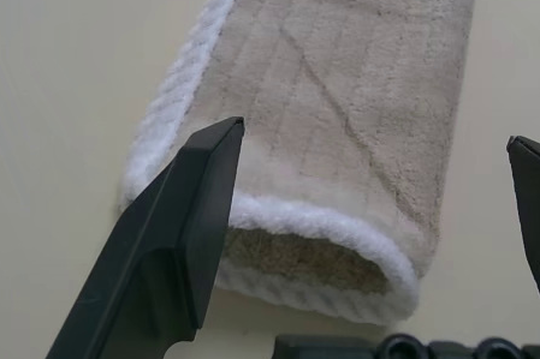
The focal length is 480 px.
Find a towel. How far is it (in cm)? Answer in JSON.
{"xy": [328, 37], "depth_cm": 20.2}
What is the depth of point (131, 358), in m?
0.072
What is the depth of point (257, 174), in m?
0.168
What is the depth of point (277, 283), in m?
0.166
